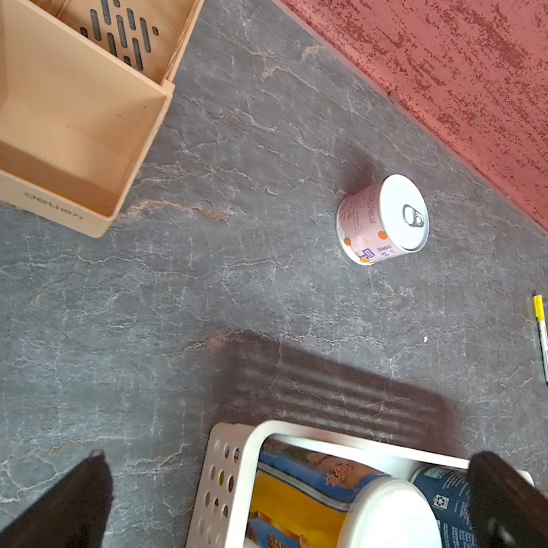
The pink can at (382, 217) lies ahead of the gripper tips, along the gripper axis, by 27 cm.
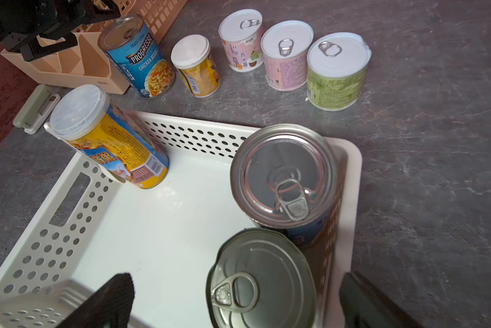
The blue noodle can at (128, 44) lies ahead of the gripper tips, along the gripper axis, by 33 cm.
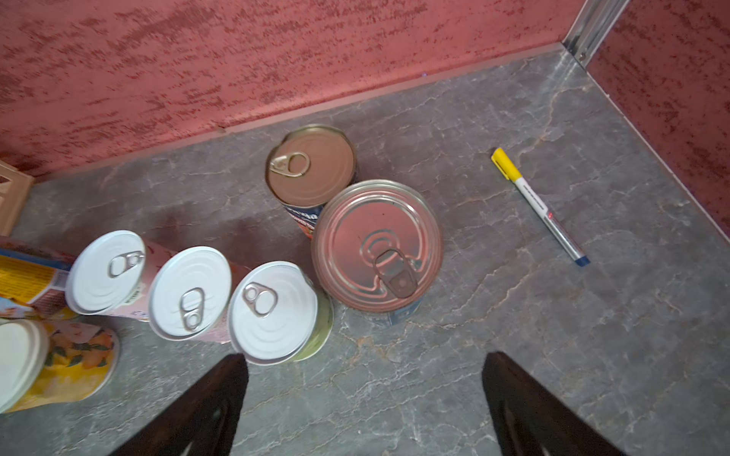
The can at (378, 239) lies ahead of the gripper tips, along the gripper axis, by 9 cm.
